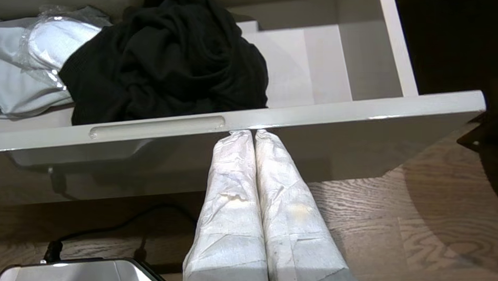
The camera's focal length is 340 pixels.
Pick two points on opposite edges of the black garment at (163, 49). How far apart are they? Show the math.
Actual size ~ 23.9 cm
Endpoints: (68, 58), (247, 42)
Size in the image = sqrt((247 - 68)**2 + (58 - 42)**2) = 180 px
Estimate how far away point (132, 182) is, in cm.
43.1
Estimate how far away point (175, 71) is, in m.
0.390
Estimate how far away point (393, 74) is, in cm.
36.6
